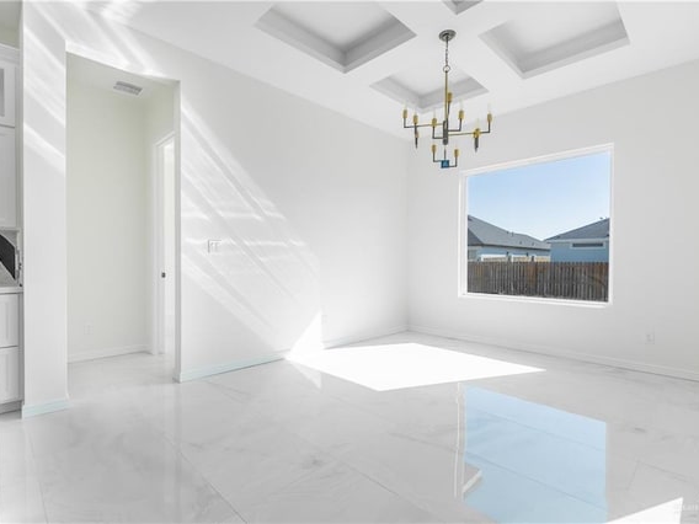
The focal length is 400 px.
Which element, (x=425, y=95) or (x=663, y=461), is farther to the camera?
(x=425, y=95)

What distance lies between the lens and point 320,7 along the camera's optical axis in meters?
3.15

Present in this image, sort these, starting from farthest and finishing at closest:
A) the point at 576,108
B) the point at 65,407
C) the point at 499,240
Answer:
the point at 499,240 > the point at 576,108 > the point at 65,407

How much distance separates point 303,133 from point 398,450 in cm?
342

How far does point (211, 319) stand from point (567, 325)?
3.74 m

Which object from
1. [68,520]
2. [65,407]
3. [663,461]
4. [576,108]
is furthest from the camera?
[576,108]

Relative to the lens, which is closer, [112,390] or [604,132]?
[112,390]

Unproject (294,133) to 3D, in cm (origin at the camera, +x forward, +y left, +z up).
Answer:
(435, 60, 140)

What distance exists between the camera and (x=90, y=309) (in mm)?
4144

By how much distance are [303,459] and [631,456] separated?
1797mm

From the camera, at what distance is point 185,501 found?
1776 mm

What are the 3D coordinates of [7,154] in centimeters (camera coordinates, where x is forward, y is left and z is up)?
(284, 244, 77)

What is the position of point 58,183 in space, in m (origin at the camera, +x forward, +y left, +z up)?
(2.82, 2.06, 0.55)

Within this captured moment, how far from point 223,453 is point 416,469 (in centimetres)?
105

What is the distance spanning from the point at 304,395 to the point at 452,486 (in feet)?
4.94

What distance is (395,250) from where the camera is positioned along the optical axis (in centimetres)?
575

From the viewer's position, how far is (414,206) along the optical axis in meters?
5.84

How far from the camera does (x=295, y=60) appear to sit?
3.66 meters

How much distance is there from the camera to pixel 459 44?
3.39 meters

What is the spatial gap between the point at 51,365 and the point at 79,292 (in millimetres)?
1517

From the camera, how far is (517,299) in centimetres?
484

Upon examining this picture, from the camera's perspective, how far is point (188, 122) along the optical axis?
11.4ft

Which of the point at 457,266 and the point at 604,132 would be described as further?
the point at 457,266
